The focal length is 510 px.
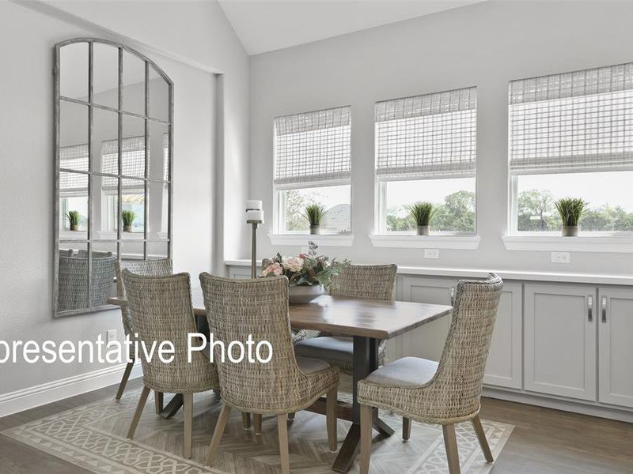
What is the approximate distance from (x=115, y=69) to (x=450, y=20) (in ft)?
9.23

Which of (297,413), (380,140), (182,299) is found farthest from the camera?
(380,140)

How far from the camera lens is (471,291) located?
2.19m

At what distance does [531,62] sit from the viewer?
13.1 feet

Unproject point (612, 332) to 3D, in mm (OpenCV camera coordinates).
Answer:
(1894, 615, 3288)

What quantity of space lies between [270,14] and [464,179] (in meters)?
2.49

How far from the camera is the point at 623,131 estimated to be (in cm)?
368

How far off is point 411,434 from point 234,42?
163 inches

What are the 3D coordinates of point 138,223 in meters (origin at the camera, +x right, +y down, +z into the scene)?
(-1.51, -0.12, 4.24)

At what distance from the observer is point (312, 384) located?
2485 millimetres

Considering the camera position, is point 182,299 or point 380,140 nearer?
point 182,299

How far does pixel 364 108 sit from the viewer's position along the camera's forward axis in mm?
4780

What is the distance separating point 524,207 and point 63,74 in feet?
12.0

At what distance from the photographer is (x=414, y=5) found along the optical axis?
14.5 feet

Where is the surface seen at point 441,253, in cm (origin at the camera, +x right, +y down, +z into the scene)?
(106, 14, 434)

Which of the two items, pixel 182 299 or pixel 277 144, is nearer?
pixel 182 299

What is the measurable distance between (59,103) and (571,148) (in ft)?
12.4

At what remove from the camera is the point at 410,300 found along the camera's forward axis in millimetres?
3989

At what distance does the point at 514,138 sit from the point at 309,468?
2.95 metres

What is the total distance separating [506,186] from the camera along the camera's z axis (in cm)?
407

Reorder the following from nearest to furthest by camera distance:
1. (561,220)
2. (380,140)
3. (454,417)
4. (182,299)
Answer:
(454,417) → (182,299) → (561,220) → (380,140)

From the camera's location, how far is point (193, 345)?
108 inches
